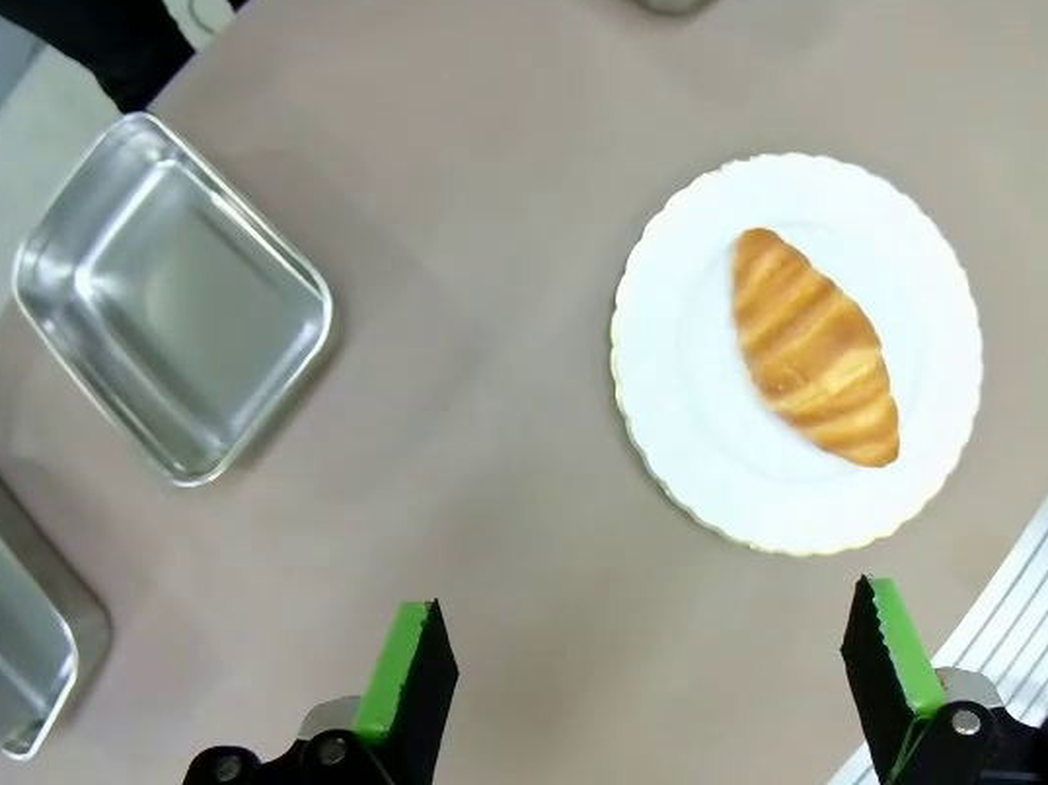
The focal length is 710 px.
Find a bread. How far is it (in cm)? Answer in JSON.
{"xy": [813, 343], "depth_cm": 35.1}
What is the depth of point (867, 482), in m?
0.379
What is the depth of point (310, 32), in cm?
35.5
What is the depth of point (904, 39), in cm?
39.2
